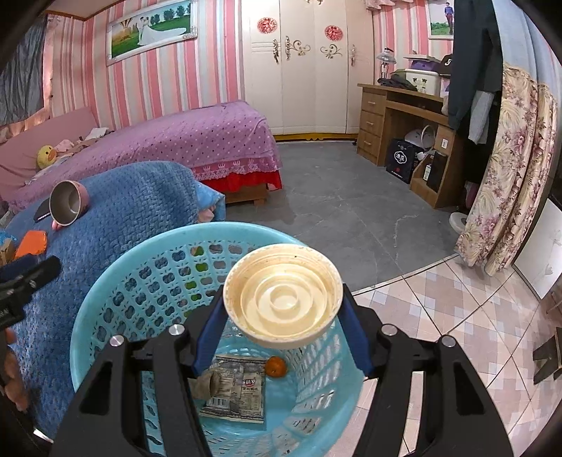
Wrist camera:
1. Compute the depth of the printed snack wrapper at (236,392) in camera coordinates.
Depth: 26.1 centimetres.
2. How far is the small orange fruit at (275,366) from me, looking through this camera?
It's roughly 29.4 centimetres from the lens.
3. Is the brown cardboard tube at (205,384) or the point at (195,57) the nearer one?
The brown cardboard tube at (205,384) is the nearer one.
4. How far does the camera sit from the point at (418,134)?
Roughly 139.3 centimetres from the viewpoint.
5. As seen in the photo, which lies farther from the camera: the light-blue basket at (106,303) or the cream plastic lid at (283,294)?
Probably the light-blue basket.
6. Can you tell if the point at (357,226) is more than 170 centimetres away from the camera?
no
